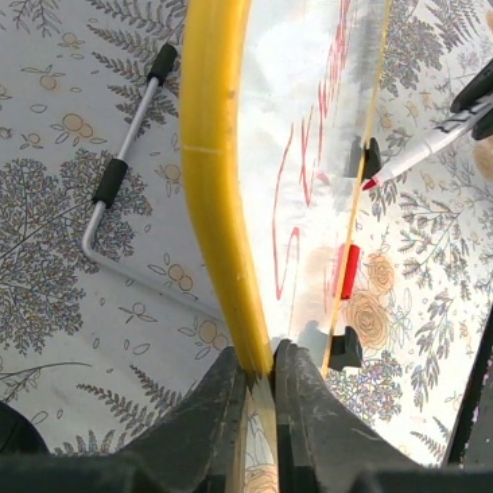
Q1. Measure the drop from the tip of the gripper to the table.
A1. I'd estimate 15.1 cm.

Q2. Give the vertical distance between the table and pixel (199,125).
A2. It's 21.4 cm up.

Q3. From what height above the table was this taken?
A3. It's 27.0 cm up.

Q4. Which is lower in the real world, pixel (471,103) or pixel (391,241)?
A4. Pixel (391,241) is lower.

